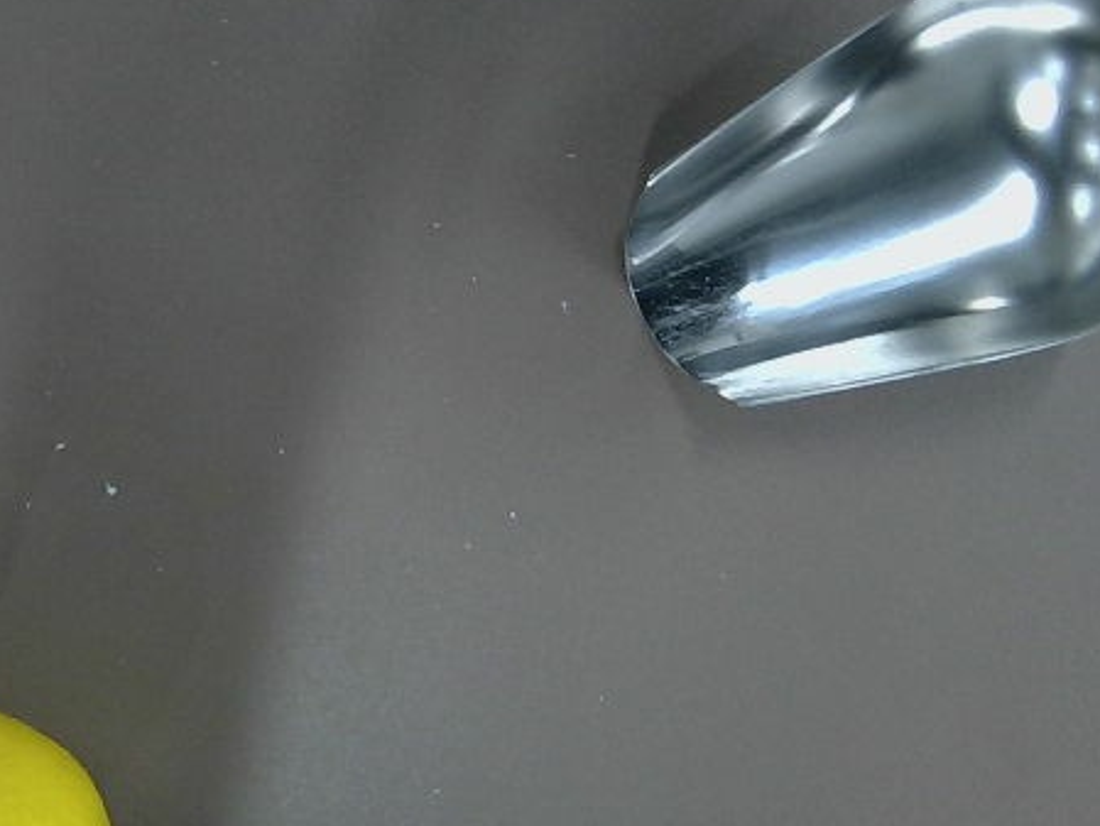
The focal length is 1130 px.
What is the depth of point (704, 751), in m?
0.34
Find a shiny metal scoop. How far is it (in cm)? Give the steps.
Pixel: (986, 177)
Edges: (853, 37), (1028, 352)
Span in the image = sqrt((1028 - 853)^2 + (352 - 37)^2) = 360 px
Real span ≈ 9.6 cm
Distance = focal length * real span / span in the image = 1130 * 9.6 / 360 = 30.1 cm
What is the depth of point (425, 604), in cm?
33.6
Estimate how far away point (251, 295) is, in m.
0.33
